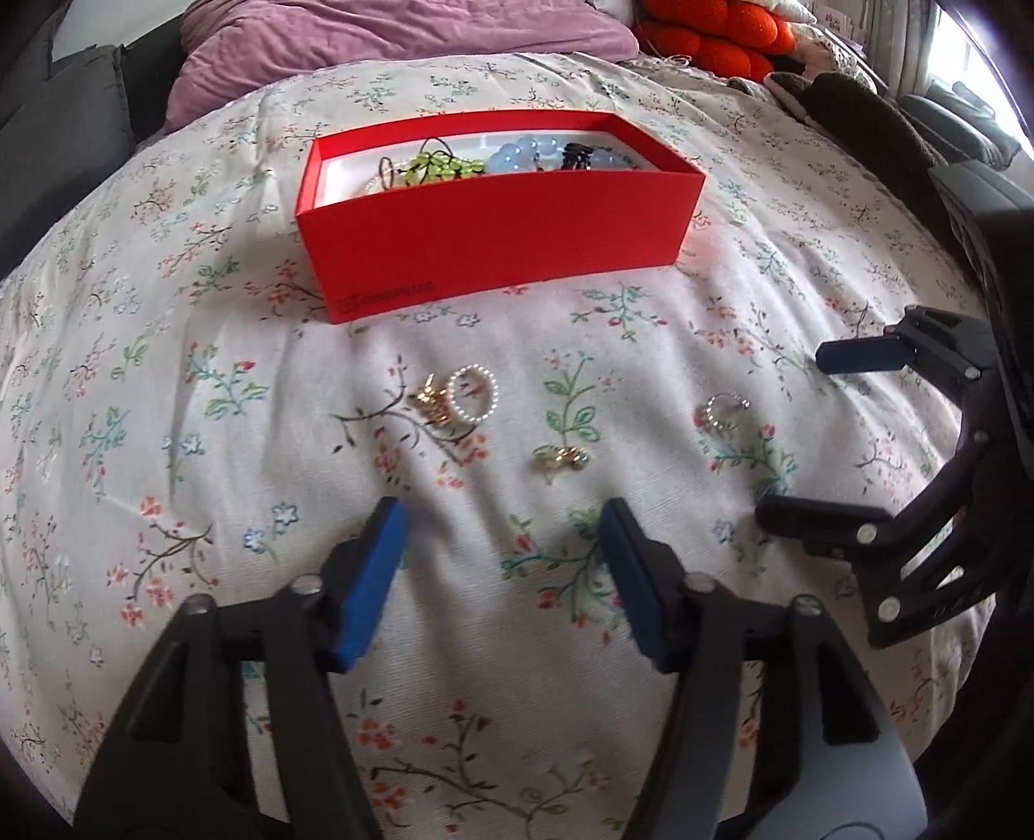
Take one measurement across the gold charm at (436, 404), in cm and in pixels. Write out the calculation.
Physical span ≈ 1.6 cm
Edges: (422, 387), (450, 421)
Span in pixels = √((450 - 422)² + (421 - 387)²) = 44 px
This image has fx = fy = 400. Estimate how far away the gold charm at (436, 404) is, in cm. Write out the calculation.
Depth = focal length × physical span / span in pixels = 400 × 1.6 / 44 = 14.5 cm
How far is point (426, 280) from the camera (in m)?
0.158
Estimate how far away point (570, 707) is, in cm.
8.4
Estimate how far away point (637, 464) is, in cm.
13.1
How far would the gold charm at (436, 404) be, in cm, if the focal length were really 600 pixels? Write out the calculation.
Depth = focal length × physical span / span in pixels = 600 × 1.6 / 44 = 21.8 cm
